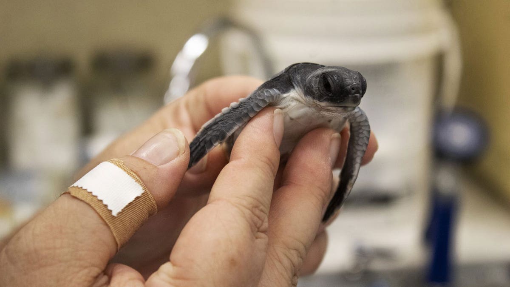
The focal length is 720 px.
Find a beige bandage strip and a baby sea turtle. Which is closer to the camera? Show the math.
Beige bandage strip: at (126, 214), depth: about 20.1 cm
Baby sea turtle: at (301, 115), depth: about 23.3 cm
Compare the depths: 20.1 < 23.3
Closer to the camera: beige bandage strip
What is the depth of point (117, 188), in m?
0.201
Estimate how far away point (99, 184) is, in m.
0.201
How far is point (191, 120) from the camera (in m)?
0.300
